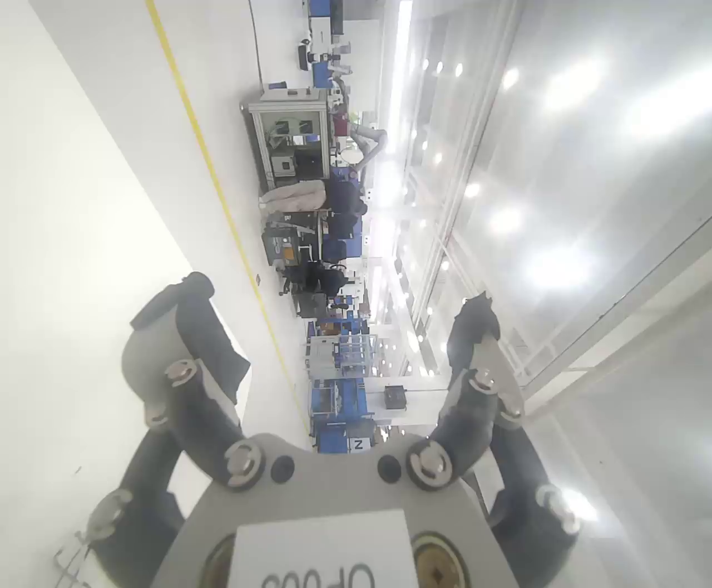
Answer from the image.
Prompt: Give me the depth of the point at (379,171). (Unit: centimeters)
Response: I'd say 654.9 cm.

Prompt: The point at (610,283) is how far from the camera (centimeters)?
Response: The camera is 295.5 cm from the point at (610,283).

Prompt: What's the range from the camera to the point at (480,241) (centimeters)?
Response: Its depth is about 506.5 cm.

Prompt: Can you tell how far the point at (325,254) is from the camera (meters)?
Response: Approximately 3.806 m.

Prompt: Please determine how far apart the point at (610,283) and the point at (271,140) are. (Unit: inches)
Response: I get 165.6 in.

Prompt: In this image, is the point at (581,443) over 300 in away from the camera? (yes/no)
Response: no

